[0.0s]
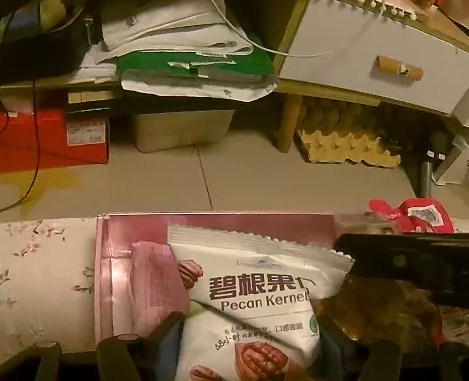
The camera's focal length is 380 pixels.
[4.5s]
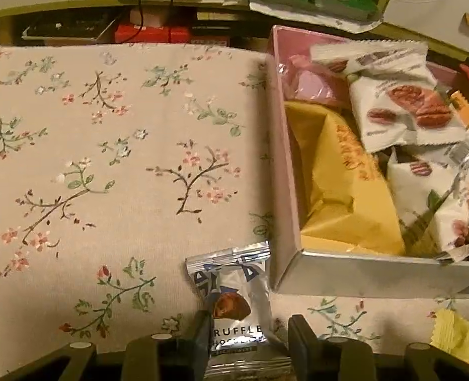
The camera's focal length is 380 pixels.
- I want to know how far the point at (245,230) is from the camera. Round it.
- 0.20 m
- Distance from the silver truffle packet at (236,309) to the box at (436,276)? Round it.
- 0.11 m
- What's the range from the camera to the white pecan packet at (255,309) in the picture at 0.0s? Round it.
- 0.12 m
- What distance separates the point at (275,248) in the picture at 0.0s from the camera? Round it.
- 0.14 m
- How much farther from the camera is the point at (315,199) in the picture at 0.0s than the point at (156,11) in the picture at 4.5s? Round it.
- 0.12 m
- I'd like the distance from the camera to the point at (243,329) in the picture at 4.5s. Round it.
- 0.14 m
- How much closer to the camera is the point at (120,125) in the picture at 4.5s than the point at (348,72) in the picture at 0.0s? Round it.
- 0.41 m
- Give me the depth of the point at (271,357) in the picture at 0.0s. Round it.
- 0.11 m
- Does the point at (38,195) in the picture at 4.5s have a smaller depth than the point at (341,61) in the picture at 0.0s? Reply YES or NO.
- YES
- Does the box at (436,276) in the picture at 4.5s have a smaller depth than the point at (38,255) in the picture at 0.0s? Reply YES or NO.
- YES
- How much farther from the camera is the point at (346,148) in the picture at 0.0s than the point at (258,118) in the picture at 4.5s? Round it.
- 0.62 m
